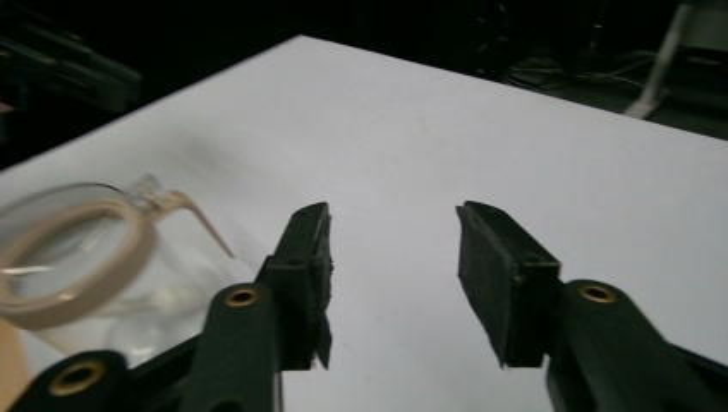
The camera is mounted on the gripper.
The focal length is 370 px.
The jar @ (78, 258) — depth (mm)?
~198 mm
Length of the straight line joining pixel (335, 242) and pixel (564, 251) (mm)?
~168 mm
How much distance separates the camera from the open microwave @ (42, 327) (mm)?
Open microwave not visible
